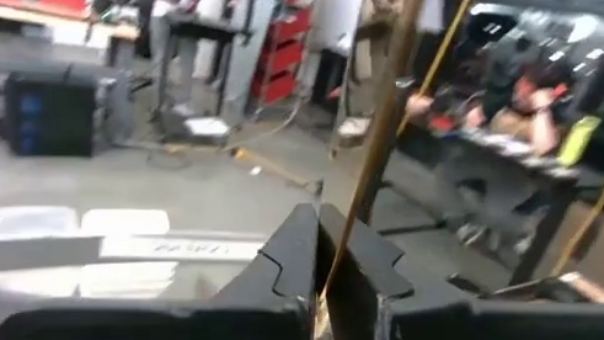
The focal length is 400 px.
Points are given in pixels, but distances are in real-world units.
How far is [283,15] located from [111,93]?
5.848 feet

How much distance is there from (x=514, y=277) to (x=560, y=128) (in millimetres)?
924

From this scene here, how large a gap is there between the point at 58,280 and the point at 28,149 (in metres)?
2.563

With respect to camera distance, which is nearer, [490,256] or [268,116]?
[490,256]

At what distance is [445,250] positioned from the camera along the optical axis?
8.751 ft

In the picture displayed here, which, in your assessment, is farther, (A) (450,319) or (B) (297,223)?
(B) (297,223)

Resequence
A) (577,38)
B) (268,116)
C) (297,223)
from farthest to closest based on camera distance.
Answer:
(268,116) > (577,38) > (297,223)

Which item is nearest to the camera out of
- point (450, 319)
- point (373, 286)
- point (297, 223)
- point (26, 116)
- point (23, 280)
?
point (450, 319)

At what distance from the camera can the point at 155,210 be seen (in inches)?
86.17

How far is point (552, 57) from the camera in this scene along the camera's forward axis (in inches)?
125.60

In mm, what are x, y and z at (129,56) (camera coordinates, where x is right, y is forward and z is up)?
(-1272, 2813, 840)

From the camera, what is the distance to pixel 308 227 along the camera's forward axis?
0.090 metres

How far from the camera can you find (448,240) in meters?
2.811

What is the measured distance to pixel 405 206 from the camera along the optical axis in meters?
3.157

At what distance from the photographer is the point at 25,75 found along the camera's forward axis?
2.142 m

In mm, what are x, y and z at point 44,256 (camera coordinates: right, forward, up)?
(-138, 204, -47)

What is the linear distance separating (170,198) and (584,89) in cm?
301.5

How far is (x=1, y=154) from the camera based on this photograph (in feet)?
7.389

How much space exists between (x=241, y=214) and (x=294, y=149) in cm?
135.3

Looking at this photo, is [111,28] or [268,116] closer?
[111,28]

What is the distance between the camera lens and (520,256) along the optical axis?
108.35 inches

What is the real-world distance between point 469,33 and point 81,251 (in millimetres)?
3981

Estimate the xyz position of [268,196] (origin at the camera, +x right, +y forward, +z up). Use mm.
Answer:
(-230, 2698, -176)
